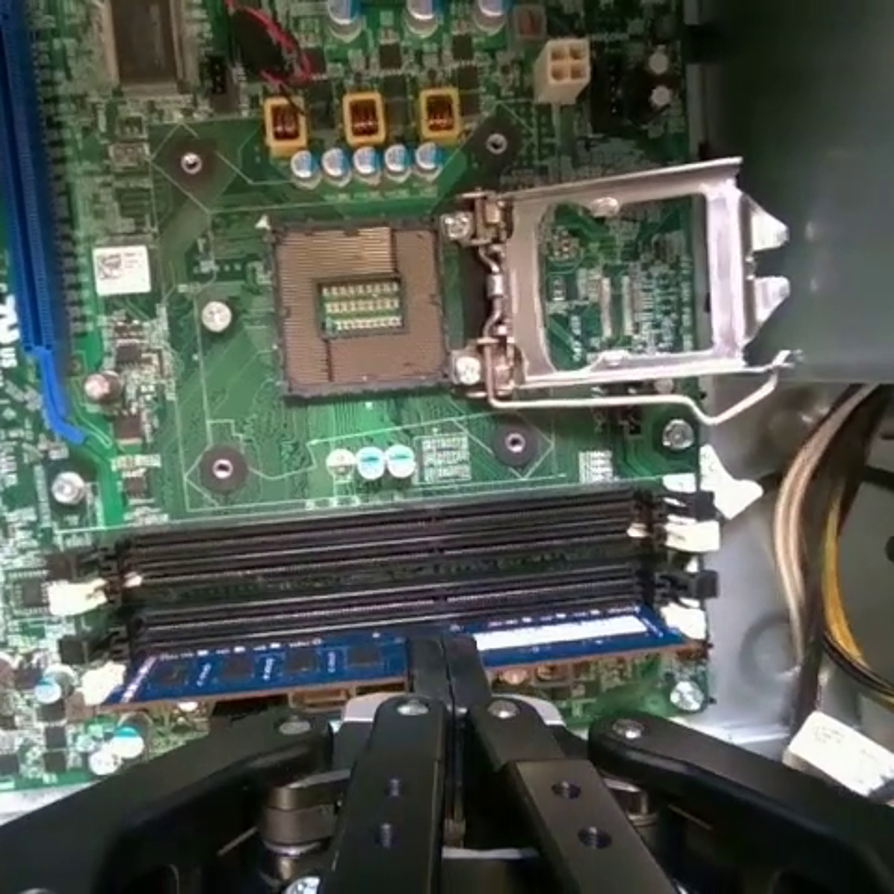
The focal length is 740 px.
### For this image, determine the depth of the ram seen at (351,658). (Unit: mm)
173 millimeters

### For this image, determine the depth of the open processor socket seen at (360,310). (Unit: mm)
182 millimeters

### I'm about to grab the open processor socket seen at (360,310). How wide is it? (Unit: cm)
4.0 centimeters

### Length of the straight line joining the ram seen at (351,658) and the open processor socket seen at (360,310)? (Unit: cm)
8.4 centimeters

